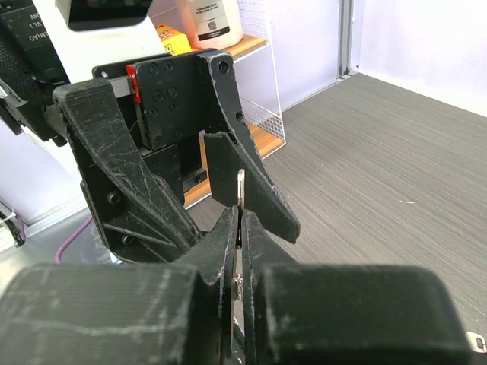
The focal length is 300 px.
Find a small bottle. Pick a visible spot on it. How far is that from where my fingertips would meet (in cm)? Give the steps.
Where the fingertips would meet: at (239, 218), depth ≈ 14.9 cm
Small bottle: at (211, 22), depth ≈ 53.2 cm
Ahead = object depth − fingertip depth = 53.2 − 14.9 = 38.3 cm
Right of the fingertips ≈ -5.6 cm
Down from the fingertips ≈ -30.5 cm
Total distance = √(ahead² + right² + down²) = √(38.3² + (-5.6)² + (-30.5)²) = 49.3 cm
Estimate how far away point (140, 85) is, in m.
0.16
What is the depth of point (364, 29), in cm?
85.1
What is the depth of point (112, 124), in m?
0.14
